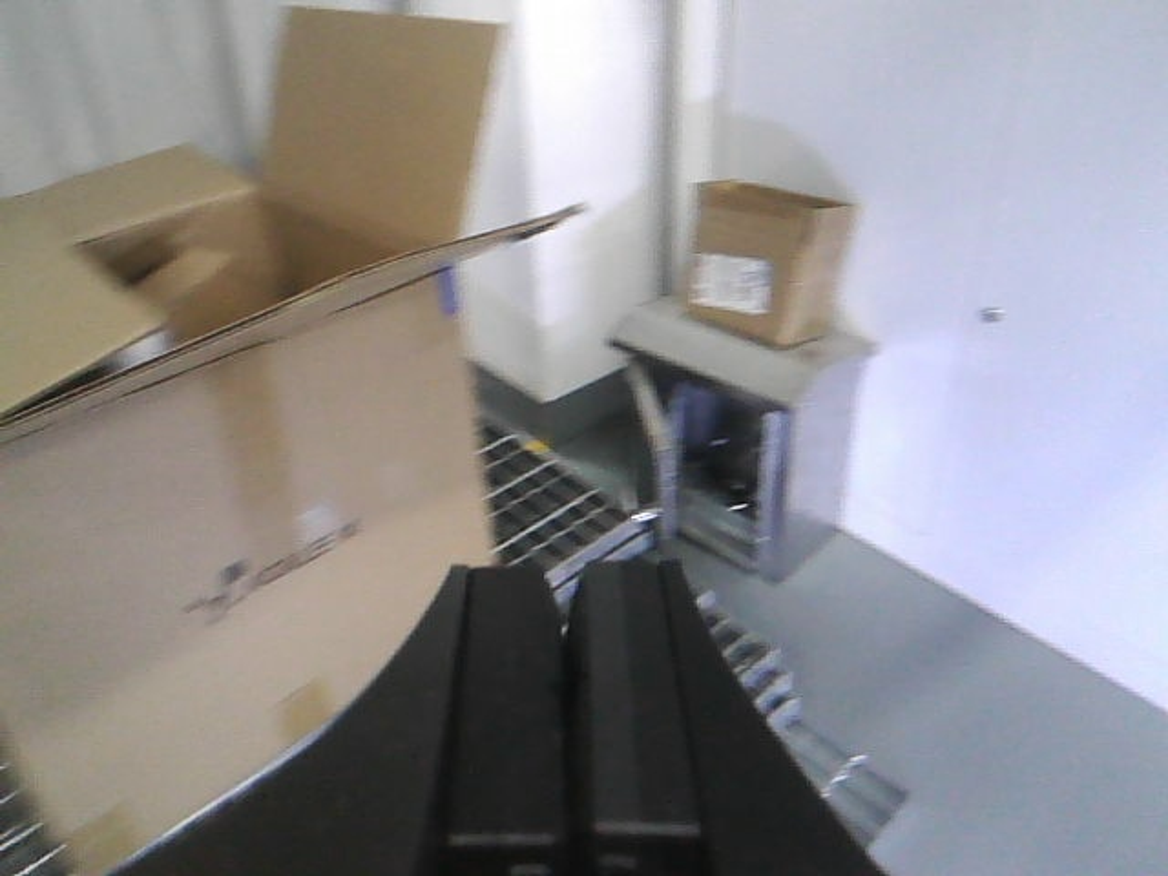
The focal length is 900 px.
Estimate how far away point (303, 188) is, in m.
1.178
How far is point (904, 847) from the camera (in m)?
1.106
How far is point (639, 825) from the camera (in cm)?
6.9
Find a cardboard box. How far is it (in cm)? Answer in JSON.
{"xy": [769, 245], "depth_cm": 134.5}
